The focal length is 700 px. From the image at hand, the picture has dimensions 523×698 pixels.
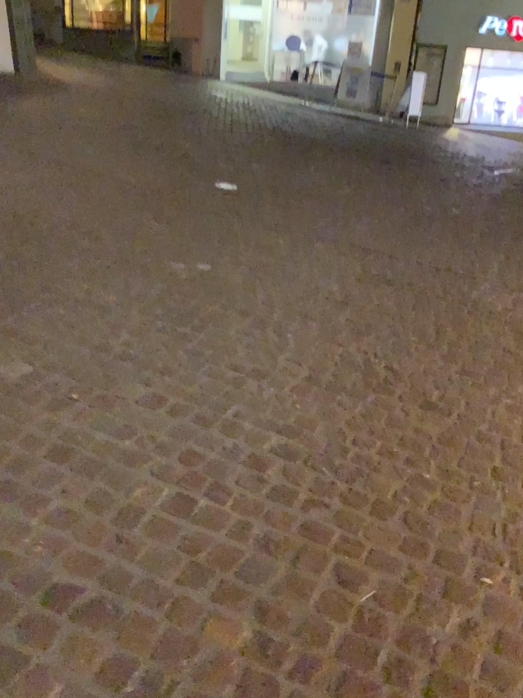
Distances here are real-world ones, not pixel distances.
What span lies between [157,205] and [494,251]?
94.8 inches

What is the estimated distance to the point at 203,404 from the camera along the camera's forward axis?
8.22 feet

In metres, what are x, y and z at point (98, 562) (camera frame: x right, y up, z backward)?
(-0.40, -0.53, -1.75)

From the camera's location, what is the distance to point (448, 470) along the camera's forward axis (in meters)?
2.36

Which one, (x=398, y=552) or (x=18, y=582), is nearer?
(x=18, y=582)

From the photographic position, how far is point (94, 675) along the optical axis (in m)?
1.48

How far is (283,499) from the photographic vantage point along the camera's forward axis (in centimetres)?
208

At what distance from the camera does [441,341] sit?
338 centimetres

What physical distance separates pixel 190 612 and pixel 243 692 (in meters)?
0.24

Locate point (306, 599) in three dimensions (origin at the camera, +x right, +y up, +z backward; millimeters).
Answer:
(109, -609, -1732)

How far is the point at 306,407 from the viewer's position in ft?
8.51

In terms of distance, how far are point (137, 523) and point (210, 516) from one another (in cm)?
20

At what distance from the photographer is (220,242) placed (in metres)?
4.32

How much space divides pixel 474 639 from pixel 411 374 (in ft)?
4.71

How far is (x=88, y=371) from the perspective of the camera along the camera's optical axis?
2623 mm

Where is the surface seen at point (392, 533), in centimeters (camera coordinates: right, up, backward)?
(37, -52, -201)

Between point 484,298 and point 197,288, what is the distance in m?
1.70

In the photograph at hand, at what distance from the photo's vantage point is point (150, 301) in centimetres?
329

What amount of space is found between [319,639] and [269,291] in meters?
2.22
